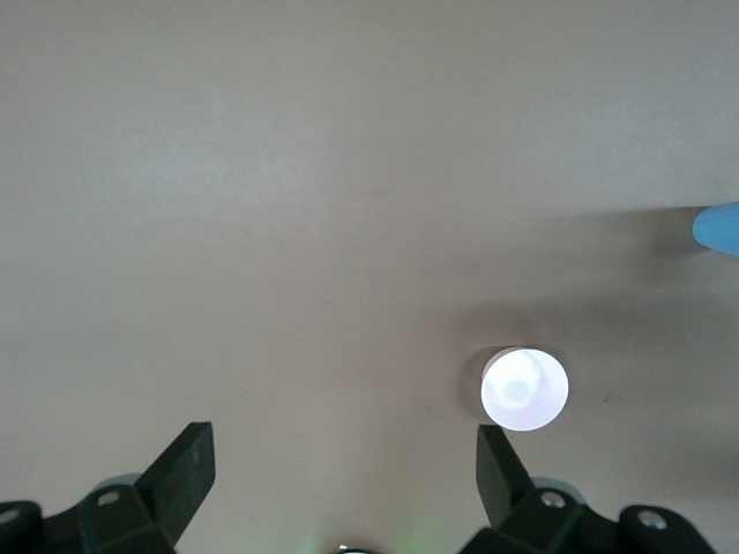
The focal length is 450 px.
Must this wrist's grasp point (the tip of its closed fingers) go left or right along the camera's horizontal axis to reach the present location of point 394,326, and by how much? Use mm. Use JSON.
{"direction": "right", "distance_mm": 40}

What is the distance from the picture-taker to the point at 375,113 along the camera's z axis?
0.585 m

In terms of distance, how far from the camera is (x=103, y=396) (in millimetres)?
659

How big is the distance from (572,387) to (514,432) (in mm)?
107

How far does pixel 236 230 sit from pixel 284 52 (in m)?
0.240

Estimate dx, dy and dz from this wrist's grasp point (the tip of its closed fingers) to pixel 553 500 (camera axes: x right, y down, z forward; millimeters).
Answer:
(54, -10, -57)

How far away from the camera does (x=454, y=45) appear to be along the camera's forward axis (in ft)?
1.866

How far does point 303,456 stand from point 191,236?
0.362 meters

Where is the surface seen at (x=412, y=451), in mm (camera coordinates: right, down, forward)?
(60, 255, 670)

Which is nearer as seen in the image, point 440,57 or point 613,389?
point 440,57

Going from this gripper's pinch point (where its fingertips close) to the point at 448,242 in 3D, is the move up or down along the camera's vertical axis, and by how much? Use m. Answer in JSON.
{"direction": "up", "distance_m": 0.116}

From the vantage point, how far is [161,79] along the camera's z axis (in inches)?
22.81

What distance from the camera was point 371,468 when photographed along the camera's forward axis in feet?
2.216

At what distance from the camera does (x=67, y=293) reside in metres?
0.631

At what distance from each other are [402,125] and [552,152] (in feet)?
0.666

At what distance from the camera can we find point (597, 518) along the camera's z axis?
0.104m

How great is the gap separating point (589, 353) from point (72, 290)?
0.745 m

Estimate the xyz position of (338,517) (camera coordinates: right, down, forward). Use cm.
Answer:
(-5.3, 36.6, 69.0)

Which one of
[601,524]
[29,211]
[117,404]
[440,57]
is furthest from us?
[117,404]

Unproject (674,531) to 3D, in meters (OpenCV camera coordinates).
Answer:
(0.062, 0.051, 0.091)

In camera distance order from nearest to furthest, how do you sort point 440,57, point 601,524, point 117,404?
point 601,524 → point 440,57 → point 117,404

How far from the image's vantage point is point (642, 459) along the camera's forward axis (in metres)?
0.670

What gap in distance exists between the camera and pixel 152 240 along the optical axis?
0.617 m

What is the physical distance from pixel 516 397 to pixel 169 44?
0.675 m

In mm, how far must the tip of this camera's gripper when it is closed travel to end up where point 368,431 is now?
526

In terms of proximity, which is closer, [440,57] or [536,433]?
[440,57]
